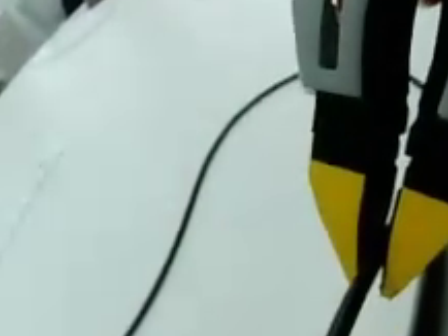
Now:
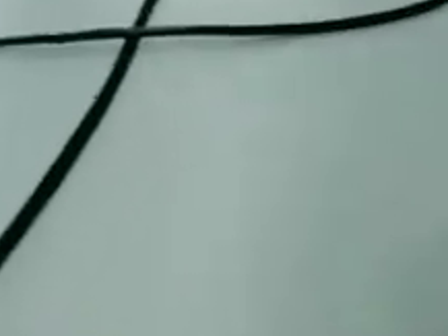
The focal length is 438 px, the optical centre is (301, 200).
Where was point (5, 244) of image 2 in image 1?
[132, 329]
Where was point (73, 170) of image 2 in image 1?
[161, 291]
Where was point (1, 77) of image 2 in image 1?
[121, 227]
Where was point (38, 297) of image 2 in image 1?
out of view
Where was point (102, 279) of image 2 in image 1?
out of view
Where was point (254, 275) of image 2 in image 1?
out of view
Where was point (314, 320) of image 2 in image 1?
out of view
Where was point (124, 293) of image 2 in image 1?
out of view
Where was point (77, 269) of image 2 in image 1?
out of view
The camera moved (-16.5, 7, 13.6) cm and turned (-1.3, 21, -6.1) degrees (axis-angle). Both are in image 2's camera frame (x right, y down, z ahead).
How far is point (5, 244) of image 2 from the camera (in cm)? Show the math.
Match in image 1: (132, 329)
Lens distortion: too large to triangulate
Depth ≈ 15.3 cm
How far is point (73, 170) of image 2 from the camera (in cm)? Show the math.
Match in image 1: (161, 291)
Lens distortion: too large to triangulate
Depth ≈ 17.8 cm
